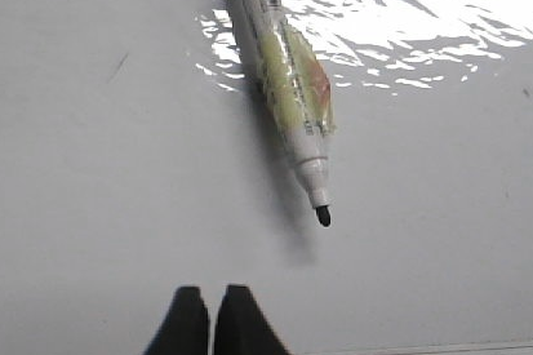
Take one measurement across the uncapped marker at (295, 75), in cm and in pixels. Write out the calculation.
Real size ≈ 2.8 cm
Edge pixels: (261, 91), (321, 64)
Apparent size = √((321 − 261)² + (91 − 64)²) = 66 px
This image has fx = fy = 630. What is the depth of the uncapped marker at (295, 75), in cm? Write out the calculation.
Depth = focal length × real size / apparent size = 630 × 2.8 / 66 = 26.7 cm
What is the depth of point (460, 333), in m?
0.251
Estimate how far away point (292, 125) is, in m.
0.251
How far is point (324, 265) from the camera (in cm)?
25.9
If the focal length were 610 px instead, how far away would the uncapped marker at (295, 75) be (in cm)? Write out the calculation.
Depth = focal length × real size / apparent size = 610 × 2.8 / 66 = 25.9 cm
